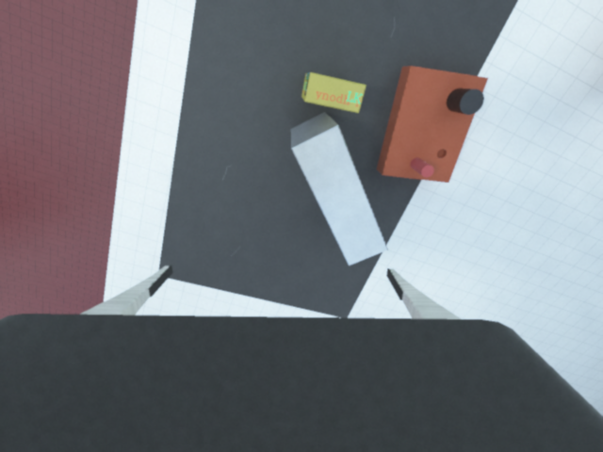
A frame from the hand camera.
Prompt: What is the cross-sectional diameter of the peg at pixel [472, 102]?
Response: 0.02 m

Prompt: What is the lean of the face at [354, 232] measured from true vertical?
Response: 90 degrees

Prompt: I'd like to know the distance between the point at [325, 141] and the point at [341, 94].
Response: 0.04 m

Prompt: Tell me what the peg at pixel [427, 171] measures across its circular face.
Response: 0.01 m

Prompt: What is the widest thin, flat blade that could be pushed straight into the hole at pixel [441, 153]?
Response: 0.01 m

